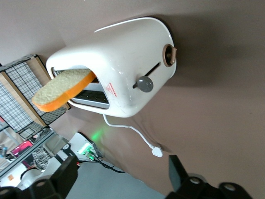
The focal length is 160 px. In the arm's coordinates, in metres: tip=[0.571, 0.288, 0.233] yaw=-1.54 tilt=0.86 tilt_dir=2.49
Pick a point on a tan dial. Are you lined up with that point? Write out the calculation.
Tan dial: at (169, 55)
Going straight down, the gripper lands at: (204, 56)
Offset right in the image ≈ -0.049 m
Offset up in the image ≈ 0.007 m
Image right, in the arm's axes = (cos(yaw), sin(yaw)) = (cos(-1.54), sin(-1.54)) = (0.031, -1.000)
Image up, in the arm's axes = (-sin(yaw), cos(yaw)) = (1.000, 0.031)
Move = offset right * image right + offset up * image up = -0.049 * (0.031, -1.000) + 0.007 * (1.000, 0.031) = (0.005, 0.049) m
Target = tip + move = (0.571, 0.288) + (0.005, 0.049) = (0.576, 0.337) m
Length of the move = sqrt(0.005^2 + 0.049^2) = 0.049 m
Lined up (within 0.02 m)? 0.049 >= 0.02, so no
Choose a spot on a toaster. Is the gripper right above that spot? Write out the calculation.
Toaster: at (120, 74)
Going straight down, the gripper lands at: (204, 56)
Offset right in the image ≈ -0.066 m
Offset up in the image ≈ 0.023 m (measured in the arm's xy plane; from this camera angle, the point appears below the landing spot)
Image right, in the arm's axes = (cos(yaw), sin(yaw)) = (cos(-1.54), sin(-1.54)) = (0.031, -1.000)
Image up, in the arm's axes = (-sin(yaw), cos(yaw)) = (1.000, 0.031)
Move = offset right * image right + offset up * image up = -0.066 * (0.031, -1.000) + 0.023 * (1.000, 0.031) = (0.021, 0.067) m
Target = tip + move = (0.571, 0.288) + (0.021, 0.067) = (0.592, 0.355) m
Length of the move = sqrt(0.021^2 + 0.067^2) = 0.070 m
Lined up (within 0.02 m)? 0.070 >= 0.02, so no
